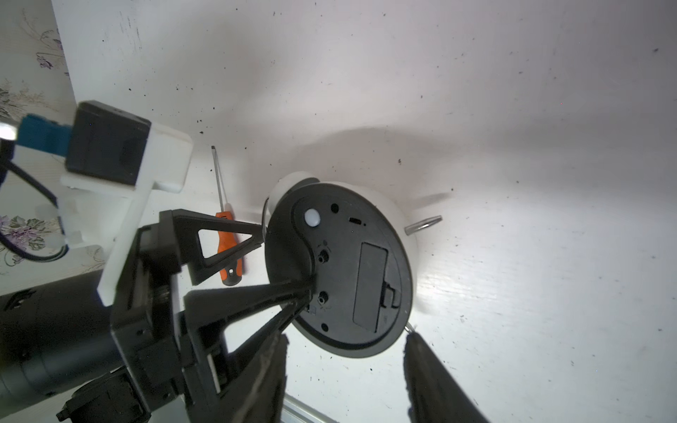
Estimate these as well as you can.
<question>Looking down from my wrist, is the battery cover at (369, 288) off to my left? (Y/N)</question>
<answer>N</answer>
<question>Determine the axial distance between the fingertips and the battery cover. Measure in centimetres. Digits only.</question>
<answer>5</answer>
